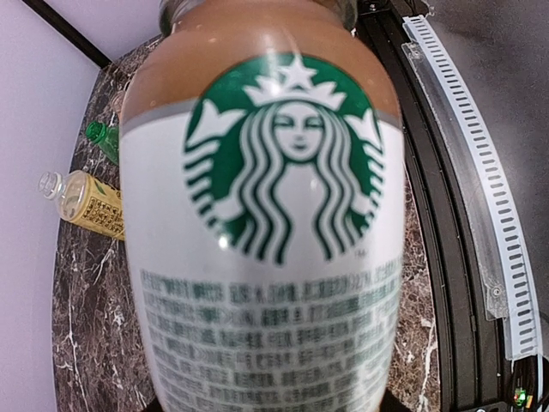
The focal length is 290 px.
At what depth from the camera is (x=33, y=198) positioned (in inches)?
21.06

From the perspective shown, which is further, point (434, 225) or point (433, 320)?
point (434, 225)

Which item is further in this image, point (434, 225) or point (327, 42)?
point (434, 225)

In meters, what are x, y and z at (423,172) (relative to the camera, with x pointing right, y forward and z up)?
(0.188, 0.320, 0.041)

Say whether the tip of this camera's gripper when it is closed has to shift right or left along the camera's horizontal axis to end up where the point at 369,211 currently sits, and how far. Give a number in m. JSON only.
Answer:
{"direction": "right", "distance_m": 0.017}

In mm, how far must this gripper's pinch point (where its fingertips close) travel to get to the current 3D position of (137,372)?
405

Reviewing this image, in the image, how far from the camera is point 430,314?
0.271 m

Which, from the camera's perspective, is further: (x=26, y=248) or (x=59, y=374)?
(x=26, y=248)

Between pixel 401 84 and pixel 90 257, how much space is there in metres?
0.610

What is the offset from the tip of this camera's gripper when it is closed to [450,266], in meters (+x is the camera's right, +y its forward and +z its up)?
(0.200, 0.185, -0.012)

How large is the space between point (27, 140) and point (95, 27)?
0.413 metres

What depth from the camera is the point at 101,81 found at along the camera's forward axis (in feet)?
2.335

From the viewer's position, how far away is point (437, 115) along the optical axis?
331 millimetres

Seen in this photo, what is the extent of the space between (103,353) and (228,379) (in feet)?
1.665

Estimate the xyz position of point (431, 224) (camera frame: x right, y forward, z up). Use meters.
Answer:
(0.188, 0.303, -0.020)

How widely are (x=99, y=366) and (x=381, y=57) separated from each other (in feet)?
2.284

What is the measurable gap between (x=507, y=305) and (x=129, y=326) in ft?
1.703

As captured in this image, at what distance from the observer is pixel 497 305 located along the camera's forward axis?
0.239 metres

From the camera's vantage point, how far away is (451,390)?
9.15 inches

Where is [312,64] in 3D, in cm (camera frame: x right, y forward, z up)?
(0.8, 4.9, 2.6)

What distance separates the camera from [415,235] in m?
0.303

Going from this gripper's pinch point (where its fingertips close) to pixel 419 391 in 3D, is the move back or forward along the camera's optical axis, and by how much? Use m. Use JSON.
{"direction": "forward", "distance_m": 0.154}

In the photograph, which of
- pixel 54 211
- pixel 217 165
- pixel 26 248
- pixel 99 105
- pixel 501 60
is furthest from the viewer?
pixel 99 105

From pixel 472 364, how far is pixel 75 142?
0.935m

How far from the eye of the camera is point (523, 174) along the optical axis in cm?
26.6

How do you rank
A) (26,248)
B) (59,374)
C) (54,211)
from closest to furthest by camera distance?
(59,374), (26,248), (54,211)

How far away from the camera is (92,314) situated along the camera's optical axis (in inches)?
17.58
